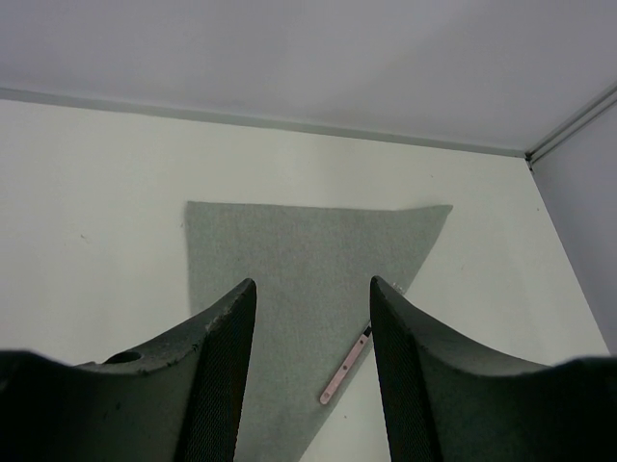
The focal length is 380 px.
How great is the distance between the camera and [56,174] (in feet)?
1.778

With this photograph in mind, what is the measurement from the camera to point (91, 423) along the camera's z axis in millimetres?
46

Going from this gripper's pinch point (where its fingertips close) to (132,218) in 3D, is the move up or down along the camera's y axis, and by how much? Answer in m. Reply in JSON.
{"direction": "up", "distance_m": 0.039}

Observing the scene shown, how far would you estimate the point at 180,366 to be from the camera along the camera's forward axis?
67 mm

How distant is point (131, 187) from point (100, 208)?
0.178 ft

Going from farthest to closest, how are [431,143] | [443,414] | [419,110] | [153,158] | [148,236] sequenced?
[431,143] > [419,110] > [153,158] > [148,236] > [443,414]

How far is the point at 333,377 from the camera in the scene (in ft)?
1.750

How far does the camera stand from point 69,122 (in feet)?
1.921

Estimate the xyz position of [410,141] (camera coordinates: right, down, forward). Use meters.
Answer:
(0.210, -0.201, 0.823)

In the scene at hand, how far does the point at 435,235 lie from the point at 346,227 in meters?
0.181

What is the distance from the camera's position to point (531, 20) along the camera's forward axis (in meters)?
0.600

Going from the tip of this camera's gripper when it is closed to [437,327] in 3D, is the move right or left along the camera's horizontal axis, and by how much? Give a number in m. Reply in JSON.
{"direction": "right", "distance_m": 0.033}

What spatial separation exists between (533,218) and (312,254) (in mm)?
533

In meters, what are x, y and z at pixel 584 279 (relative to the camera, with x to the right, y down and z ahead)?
(0.601, 0.104, 0.830)

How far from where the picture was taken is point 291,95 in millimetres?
678

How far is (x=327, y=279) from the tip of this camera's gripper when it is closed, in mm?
455

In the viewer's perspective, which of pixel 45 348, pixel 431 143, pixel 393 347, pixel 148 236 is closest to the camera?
pixel 393 347

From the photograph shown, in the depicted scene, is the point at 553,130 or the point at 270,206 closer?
the point at 270,206

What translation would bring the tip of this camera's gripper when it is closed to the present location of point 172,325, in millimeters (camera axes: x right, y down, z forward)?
(-186, 105, 352)

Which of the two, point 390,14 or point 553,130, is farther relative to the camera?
point 553,130

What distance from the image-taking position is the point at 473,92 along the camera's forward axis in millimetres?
734

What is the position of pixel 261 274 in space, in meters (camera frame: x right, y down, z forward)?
(-0.078, 0.063, 0.570)

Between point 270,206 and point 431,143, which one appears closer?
point 270,206

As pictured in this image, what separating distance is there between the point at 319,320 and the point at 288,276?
81 mm

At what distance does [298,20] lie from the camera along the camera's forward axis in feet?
1.795

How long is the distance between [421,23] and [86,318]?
0.635 metres

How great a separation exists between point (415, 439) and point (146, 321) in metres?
0.483
